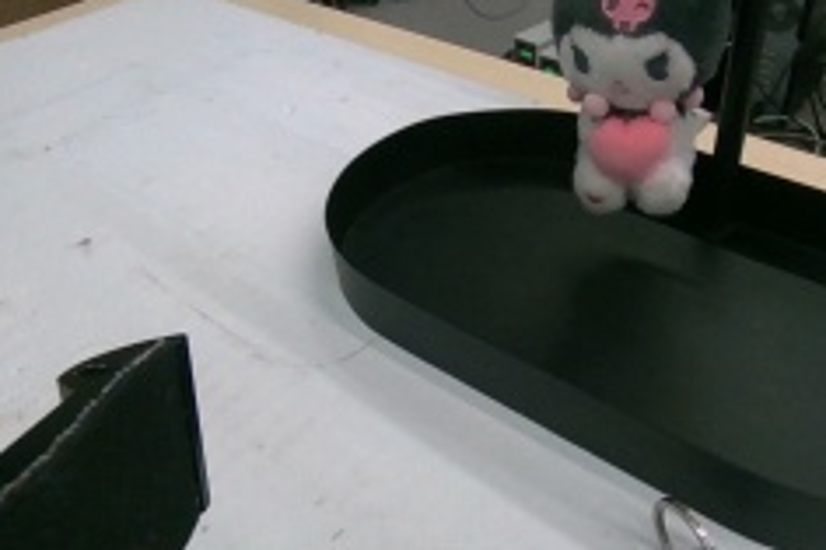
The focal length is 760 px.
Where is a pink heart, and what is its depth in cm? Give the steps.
Position in the image: (631, 138)
Edge pixels: (603, 169), (653, 120)
Span in the image = √((653 - 603)² + (169 - 120)²) = 70 px
Physical span ≈ 2.6 cm
Depth = focal length · physical span / span in the image = 760 · 2.6 / 70 = 28.2 cm
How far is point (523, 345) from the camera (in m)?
0.302
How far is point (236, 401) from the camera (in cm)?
28.9
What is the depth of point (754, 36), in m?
0.286
